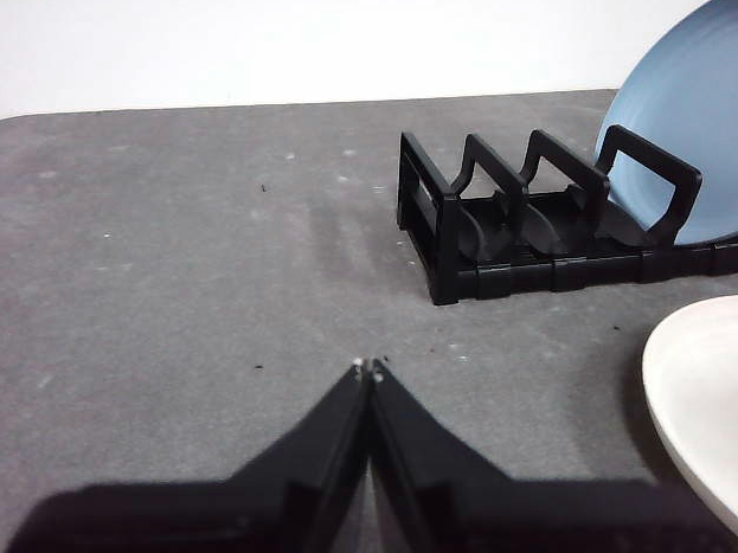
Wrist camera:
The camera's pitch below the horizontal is 34 degrees.
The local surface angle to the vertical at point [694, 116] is 32 degrees.
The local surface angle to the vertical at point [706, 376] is 81 degrees.
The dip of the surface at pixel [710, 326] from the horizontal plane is 46 degrees.
